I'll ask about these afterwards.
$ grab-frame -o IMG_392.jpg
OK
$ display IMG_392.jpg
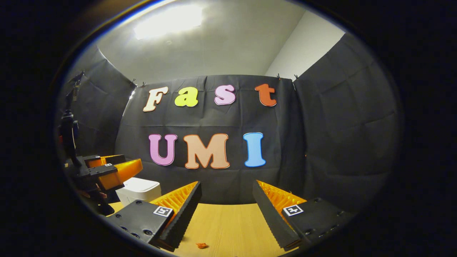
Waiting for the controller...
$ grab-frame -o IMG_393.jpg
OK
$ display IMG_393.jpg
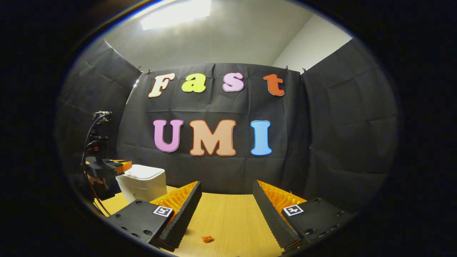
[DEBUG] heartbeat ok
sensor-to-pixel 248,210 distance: 52 cm
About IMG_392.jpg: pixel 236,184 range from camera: 80 cm
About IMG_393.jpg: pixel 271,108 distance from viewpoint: 85 cm
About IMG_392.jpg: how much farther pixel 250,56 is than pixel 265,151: 107 cm
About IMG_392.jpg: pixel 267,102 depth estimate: 93 cm
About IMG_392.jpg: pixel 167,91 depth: 106 cm
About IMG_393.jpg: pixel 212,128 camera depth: 87 cm
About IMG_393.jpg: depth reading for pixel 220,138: 86 cm
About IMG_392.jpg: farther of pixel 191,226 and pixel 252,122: Pixel 252,122
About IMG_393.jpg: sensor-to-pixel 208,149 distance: 86 cm
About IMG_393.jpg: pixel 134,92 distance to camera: 100 cm
